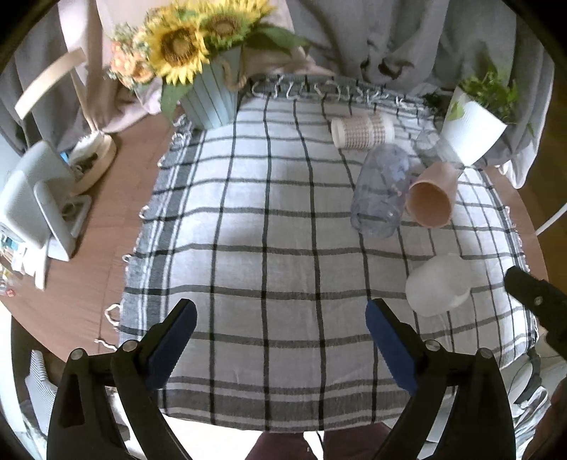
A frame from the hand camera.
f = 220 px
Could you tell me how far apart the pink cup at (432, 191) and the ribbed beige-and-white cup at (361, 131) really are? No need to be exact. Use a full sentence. distance from the pink cup at (432, 191) to the ribbed beige-and-white cup at (361, 131) is roughly 14 cm
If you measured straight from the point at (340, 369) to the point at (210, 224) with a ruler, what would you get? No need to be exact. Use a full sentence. The point at (340, 369) and the point at (210, 224) sit about 23 cm from each other.
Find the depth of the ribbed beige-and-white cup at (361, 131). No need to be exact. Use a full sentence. The distance between the lens and the ribbed beige-and-white cup at (361, 131) is 29 cm.
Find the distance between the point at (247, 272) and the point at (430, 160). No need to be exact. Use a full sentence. Taking depth into account, the point at (247, 272) and the point at (430, 160) are 39 cm apart.
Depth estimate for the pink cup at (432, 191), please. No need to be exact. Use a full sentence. The pink cup at (432, 191) has a depth from the camera of 26 cm.
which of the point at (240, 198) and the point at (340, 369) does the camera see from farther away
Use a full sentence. Seen from the camera, of the point at (240, 198) and the point at (340, 369) the further one is the point at (240, 198).
